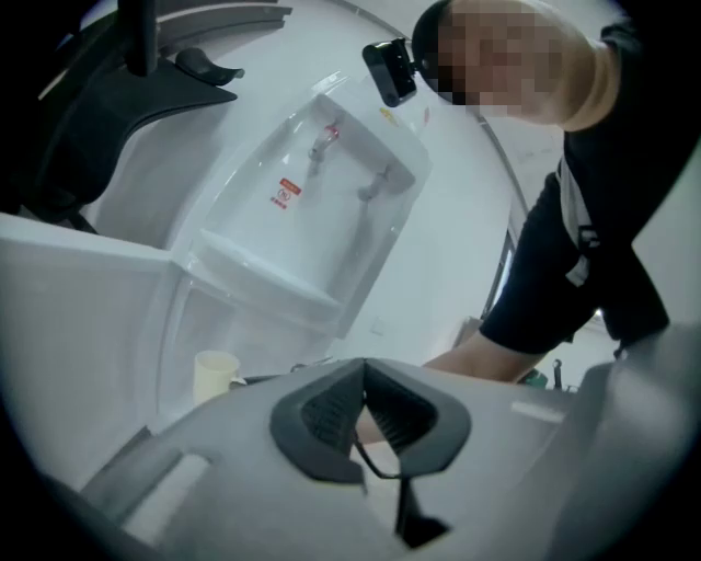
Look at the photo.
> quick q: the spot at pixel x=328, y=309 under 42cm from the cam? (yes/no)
Yes.
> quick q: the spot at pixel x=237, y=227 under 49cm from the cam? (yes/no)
Yes.
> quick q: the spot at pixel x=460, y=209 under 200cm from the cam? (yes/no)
Yes.
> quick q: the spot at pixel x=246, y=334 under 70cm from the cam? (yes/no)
Yes.
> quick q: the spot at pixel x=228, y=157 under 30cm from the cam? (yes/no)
Yes.
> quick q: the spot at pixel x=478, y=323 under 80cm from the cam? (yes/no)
No.
